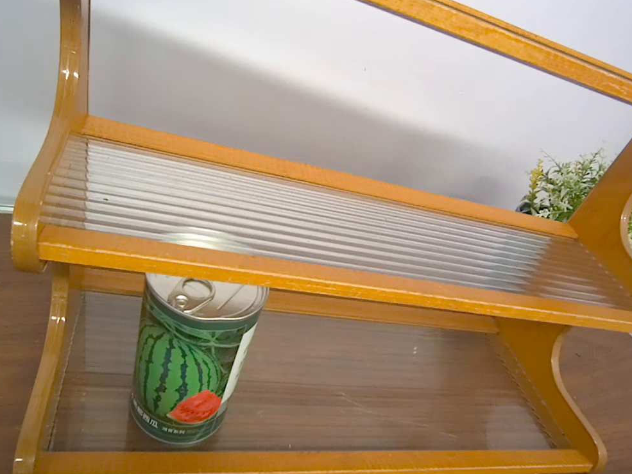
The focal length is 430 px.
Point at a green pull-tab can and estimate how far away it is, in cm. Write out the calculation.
Position in the image: (187, 367)
Endpoints: (134, 356), (241, 369)
Span in pixels = sqrt((241 - 134)^2 + (369 - 356)^2) = 108 px
True span ≈ 6.7 cm
Distance from the camera = focal length * true span / span in pixels = 430 * 6.7 / 108 = 26.7 cm
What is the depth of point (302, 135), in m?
0.533
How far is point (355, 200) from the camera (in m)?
0.350
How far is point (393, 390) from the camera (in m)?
0.416
